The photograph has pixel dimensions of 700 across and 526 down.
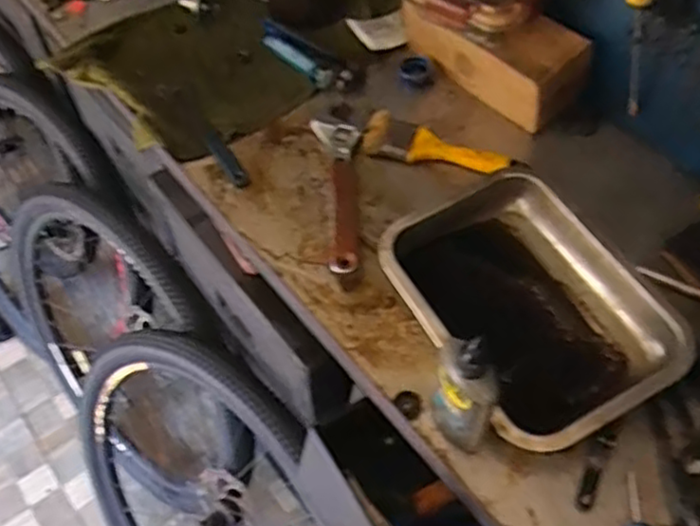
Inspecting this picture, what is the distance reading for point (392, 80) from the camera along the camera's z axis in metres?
0.840

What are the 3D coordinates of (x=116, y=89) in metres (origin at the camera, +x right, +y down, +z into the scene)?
(-0.266, -0.197, 0.789)

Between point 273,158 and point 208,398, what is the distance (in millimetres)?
793

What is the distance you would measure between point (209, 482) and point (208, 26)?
27.06 inches

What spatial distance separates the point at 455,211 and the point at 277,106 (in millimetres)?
275

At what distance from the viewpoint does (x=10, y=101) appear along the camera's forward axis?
49.70 inches

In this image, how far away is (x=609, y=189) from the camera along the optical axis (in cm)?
78.3

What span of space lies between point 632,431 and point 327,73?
51.1 centimetres

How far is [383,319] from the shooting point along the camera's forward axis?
65.2cm

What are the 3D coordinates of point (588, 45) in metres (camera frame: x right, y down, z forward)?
(0.253, -0.231, 0.736)

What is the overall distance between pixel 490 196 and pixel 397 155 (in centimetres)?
12.3

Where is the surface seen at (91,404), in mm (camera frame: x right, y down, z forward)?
(-436, 239, 1170)

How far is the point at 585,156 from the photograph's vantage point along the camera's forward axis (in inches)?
30.91

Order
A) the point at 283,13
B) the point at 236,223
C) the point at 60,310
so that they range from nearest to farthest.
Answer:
the point at 236,223 → the point at 283,13 → the point at 60,310

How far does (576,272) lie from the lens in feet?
2.198

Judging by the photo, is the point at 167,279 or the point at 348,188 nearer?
the point at 348,188

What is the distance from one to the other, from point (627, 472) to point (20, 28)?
1249 mm

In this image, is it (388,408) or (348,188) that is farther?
(348,188)

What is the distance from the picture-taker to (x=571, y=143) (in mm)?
785

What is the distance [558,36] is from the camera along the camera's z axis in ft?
2.377

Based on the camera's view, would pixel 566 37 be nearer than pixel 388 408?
No

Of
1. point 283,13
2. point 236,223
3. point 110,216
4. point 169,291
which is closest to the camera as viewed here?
point 236,223

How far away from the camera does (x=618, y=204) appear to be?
78.2cm
